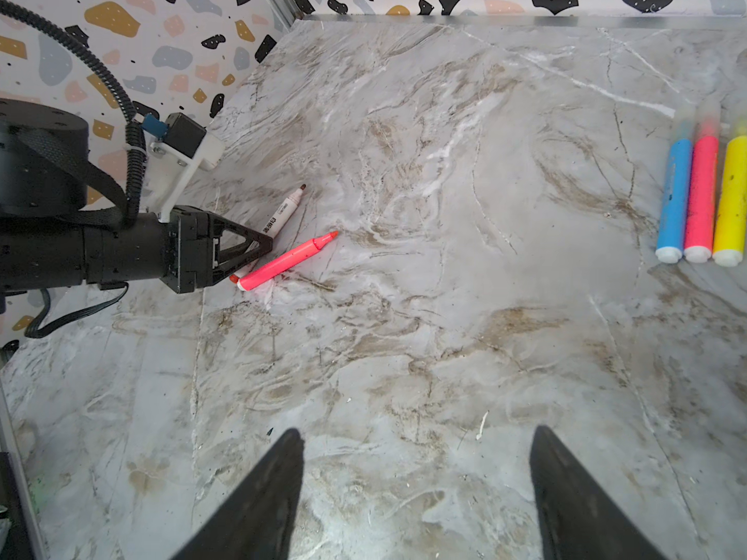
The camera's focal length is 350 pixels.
(1) Name the horizontal side of the blue pen located at (681, 152), as seen in the picture, where the gripper is.
A: right B: left
Solution: B
(2) Which way across the photo must the yellow pen located at (732, 207) be dragged so that it reaches the pink pen located at (308, 248)? Select right or left.
A: left B: right
Solution: A
(3) Which horizontal direction does the white pen located at (291, 201) take toward the blue pen located at (681, 152) in this image, right or left?
A: right B: left
Solution: A
